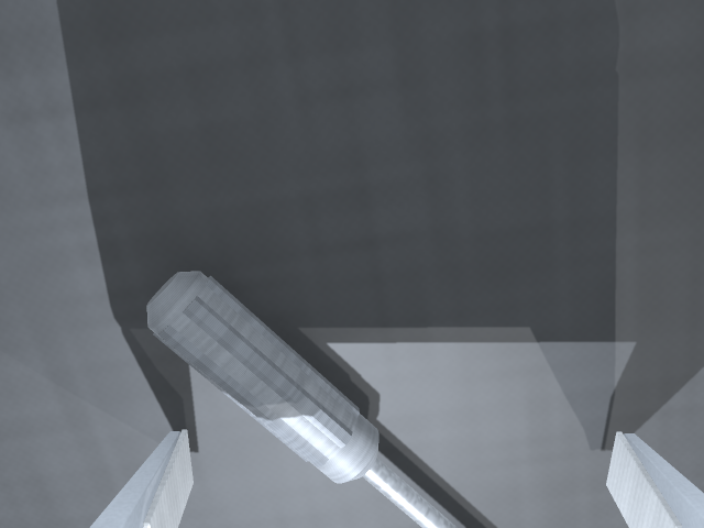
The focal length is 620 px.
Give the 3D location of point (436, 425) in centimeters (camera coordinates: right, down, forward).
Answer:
(2.0, 3.8, 14.4)

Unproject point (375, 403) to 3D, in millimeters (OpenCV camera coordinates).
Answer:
(5, 32, 142)

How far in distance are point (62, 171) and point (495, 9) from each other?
0.289 ft

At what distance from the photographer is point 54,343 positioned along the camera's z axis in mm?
136

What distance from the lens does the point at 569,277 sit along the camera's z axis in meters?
0.131

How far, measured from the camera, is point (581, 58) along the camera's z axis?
114mm

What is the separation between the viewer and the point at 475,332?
13.5 centimetres

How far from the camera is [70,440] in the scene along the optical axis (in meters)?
0.145

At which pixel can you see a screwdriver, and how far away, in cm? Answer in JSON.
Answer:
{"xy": [276, 386], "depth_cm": 12.2}

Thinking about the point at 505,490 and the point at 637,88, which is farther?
the point at 505,490

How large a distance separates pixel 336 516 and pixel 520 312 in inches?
2.74

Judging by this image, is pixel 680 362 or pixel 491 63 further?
pixel 680 362

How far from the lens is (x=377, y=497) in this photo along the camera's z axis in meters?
0.152

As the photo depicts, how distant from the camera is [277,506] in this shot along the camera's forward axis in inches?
6.02

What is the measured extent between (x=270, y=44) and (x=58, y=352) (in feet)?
0.267

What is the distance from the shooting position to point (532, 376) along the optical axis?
0.458 feet

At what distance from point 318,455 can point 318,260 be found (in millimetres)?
41
